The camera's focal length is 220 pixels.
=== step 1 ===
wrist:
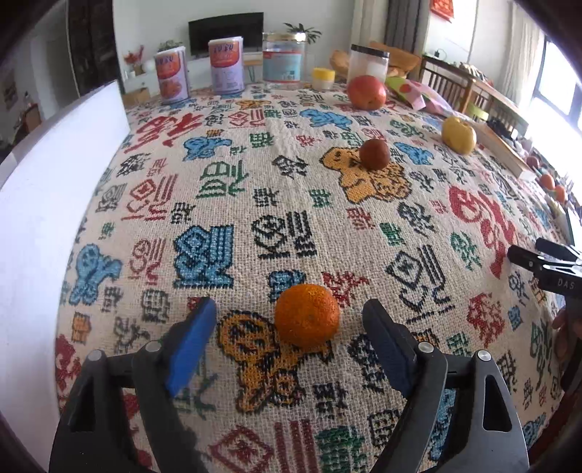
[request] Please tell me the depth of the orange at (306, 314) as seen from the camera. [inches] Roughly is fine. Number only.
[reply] 4
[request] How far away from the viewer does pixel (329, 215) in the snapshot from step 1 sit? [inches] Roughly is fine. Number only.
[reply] 7
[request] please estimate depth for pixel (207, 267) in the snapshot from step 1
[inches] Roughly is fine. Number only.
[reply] 5
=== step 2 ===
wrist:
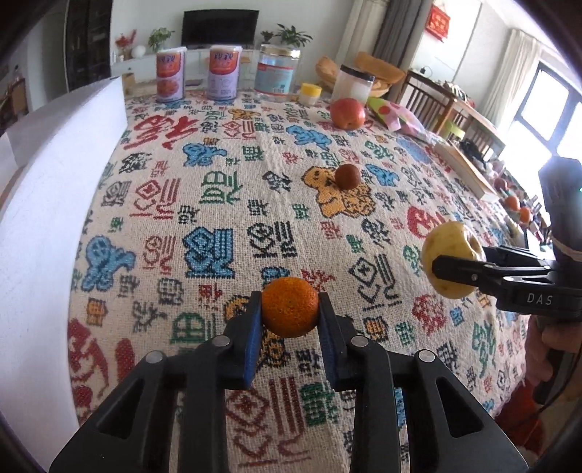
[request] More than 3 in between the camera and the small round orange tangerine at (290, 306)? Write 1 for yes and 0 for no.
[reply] 1
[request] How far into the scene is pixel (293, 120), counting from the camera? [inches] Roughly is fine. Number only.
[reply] 14
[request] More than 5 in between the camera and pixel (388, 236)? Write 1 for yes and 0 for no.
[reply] 1
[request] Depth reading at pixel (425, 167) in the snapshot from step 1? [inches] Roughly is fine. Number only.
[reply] 9
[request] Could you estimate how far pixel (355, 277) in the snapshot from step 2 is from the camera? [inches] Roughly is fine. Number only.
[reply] 8
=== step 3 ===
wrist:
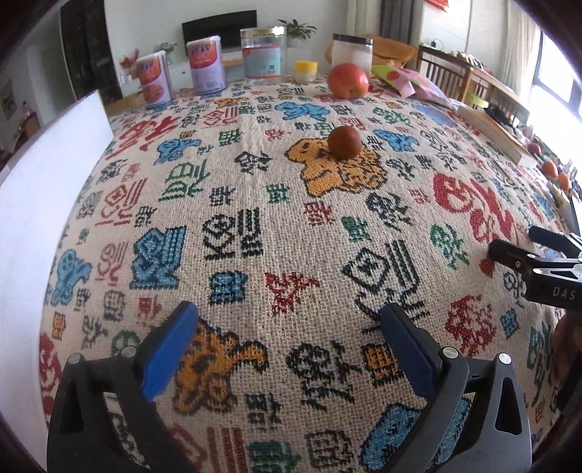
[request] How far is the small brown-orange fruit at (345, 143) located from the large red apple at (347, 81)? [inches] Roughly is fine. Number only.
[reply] 7
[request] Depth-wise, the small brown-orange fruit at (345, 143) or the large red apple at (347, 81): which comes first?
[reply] small brown-orange fruit
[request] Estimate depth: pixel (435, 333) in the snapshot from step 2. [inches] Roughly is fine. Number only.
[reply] 7
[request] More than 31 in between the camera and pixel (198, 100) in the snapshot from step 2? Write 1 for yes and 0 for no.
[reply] 0
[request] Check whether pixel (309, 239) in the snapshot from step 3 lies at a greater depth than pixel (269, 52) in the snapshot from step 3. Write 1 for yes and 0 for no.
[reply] 0
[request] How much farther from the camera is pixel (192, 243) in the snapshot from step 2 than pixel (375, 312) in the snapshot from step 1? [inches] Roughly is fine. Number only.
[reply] 3
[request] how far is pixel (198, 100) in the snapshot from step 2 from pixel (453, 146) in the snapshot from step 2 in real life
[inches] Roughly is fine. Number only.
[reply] 27
